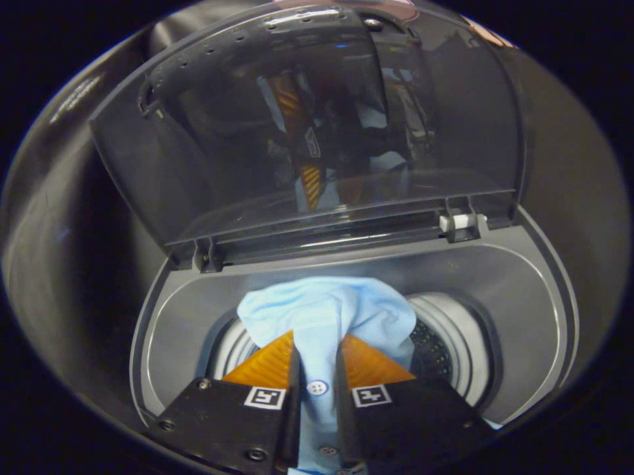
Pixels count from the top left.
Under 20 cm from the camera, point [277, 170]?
yes
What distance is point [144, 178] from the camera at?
14.6 cm
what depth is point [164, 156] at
13.6 cm
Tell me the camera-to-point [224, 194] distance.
16.4 cm
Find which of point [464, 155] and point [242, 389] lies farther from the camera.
point [464, 155]
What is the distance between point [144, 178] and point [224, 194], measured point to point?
9.0 cm
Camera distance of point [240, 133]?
12.9 cm
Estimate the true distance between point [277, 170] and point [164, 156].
10.3 cm
